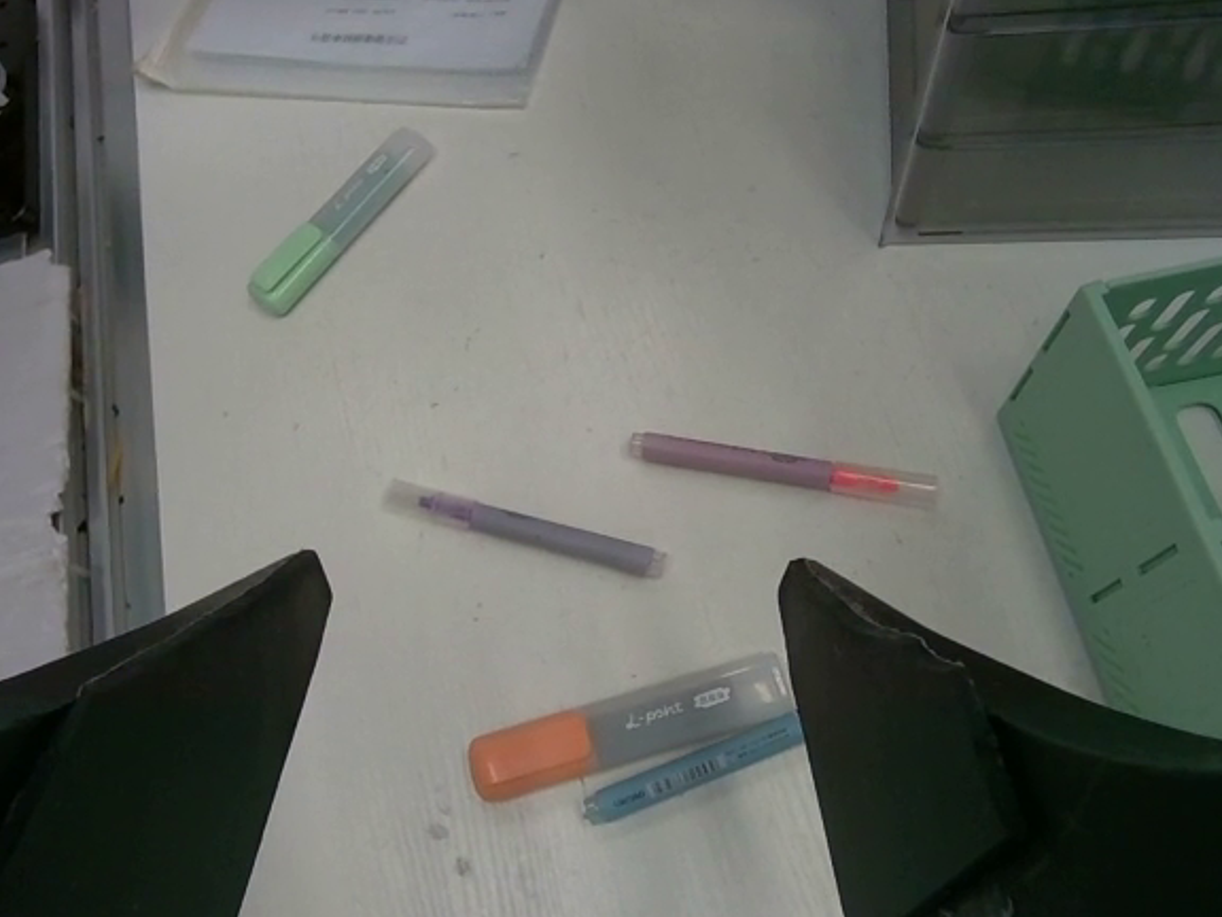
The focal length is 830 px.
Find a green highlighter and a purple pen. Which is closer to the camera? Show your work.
Green highlighter: pixel (336, 221), depth ≈ 40.8 cm
Purple pen: pixel (525, 527), depth ≈ 33.7 cm
Compare the depths: 33.7 < 40.8
Answer: purple pen
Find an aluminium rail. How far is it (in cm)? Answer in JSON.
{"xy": [100, 285], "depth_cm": 44.5}
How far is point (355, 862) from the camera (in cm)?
30.4
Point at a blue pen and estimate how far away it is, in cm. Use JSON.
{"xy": [692, 769], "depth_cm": 29.0}
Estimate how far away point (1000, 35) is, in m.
0.270
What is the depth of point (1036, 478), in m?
0.308
